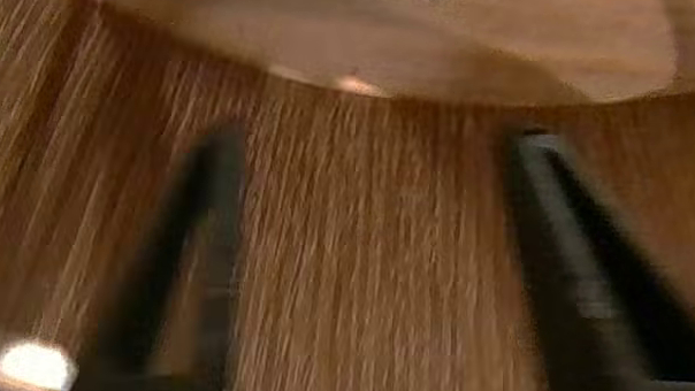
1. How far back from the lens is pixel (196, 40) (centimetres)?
Around 21.2cm.
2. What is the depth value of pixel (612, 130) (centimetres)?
Around 22.0cm.
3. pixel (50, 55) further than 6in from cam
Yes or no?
Yes.
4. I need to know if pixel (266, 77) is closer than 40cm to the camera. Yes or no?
Yes.
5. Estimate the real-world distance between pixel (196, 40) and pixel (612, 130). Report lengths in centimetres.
Around 12.4cm.
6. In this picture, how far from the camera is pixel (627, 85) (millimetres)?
Around 224mm.
